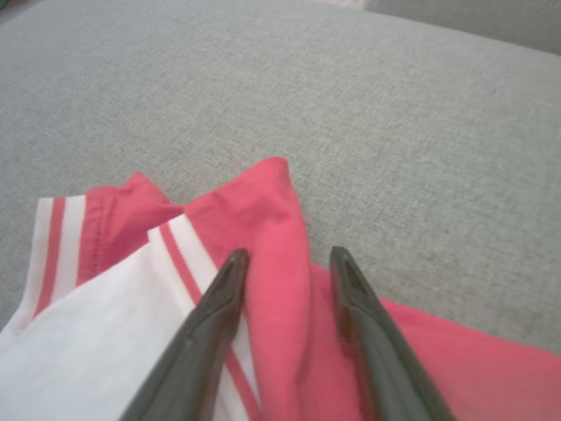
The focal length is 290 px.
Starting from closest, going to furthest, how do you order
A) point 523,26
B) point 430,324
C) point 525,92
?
point 430,324
point 525,92
point 523,26

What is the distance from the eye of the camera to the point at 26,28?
0.32 meters

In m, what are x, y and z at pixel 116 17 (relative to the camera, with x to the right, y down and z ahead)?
(-0.158, -0.186, 0.288)

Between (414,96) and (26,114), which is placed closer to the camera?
(414,96)

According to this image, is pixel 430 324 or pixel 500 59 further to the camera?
pixel 500 59

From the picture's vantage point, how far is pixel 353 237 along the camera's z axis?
0.12 m

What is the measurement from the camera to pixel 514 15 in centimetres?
30.8

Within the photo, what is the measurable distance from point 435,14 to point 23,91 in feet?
1.41

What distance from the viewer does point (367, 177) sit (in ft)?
0.44

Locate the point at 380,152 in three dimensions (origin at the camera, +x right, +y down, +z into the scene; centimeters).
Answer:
(4.9, -2.8, 14.3)

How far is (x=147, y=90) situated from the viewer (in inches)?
7.93

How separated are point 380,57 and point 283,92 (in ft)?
0.23

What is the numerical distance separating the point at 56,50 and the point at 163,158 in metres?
0.21

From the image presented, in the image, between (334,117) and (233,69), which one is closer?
(334,117)

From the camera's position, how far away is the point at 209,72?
20.2 centimetres

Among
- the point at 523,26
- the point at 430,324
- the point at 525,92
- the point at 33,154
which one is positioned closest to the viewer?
the point at 430,324

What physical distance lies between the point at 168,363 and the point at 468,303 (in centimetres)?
10.0

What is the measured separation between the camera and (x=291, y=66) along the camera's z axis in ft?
0.64

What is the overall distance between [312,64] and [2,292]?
0.21m

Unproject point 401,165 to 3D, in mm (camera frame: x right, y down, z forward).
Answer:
(57, -21, 137)

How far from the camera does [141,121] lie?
0.600 feet

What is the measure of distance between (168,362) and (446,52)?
0.23m

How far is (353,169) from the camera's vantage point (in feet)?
0.46
